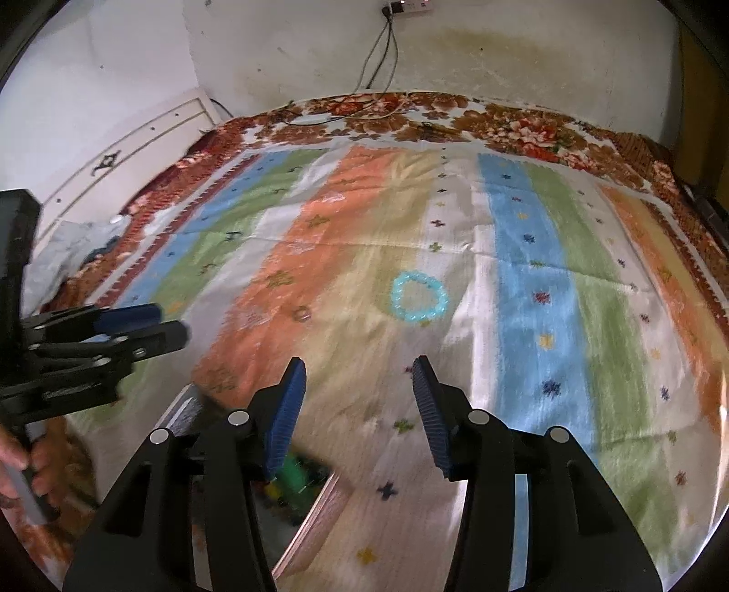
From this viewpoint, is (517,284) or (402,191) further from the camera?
(402,191)

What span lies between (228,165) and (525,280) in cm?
82.6

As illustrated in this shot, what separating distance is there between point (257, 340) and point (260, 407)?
0.227m

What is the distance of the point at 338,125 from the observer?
31.21 inches

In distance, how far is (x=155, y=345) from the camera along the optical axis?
12.2cm

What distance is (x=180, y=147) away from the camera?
0.867m

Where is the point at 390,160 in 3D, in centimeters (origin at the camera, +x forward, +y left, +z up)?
(56.9, -6.1, 30.8)

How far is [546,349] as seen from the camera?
24.7 centimetres

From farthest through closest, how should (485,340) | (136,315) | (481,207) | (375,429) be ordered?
(481,207)
(485,340)
(375,429)
(136,315)

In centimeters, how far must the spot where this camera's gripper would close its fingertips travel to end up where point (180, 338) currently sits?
11.3

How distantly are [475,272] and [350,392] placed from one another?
0.205m

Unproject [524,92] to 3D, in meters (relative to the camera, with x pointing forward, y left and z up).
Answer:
(0.671, -0.576, 0.737)

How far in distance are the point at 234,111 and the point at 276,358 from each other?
4.286 ft

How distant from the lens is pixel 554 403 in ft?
0.676

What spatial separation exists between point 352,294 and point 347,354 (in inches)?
3.15

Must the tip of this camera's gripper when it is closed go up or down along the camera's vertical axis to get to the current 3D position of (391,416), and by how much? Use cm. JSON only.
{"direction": "down", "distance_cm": 6.4}

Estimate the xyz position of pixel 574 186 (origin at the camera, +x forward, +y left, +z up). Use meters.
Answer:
(0.471, -0.485, 0.258)

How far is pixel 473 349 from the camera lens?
258mm

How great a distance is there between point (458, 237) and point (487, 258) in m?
0.054

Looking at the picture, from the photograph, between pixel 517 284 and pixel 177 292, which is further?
pixel 177 292

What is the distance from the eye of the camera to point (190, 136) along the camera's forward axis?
2.963ft

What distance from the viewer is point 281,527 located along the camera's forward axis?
160mm

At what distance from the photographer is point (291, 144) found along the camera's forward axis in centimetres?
74.5

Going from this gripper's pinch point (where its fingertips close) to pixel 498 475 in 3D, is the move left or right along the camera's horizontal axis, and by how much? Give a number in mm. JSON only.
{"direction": "right", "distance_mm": 32}

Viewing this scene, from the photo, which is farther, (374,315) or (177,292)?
(177,292)

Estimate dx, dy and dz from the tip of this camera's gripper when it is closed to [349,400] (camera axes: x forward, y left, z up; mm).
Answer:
(110, 14, -54)

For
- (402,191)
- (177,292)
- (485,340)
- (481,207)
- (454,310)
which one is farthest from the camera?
(402,191)
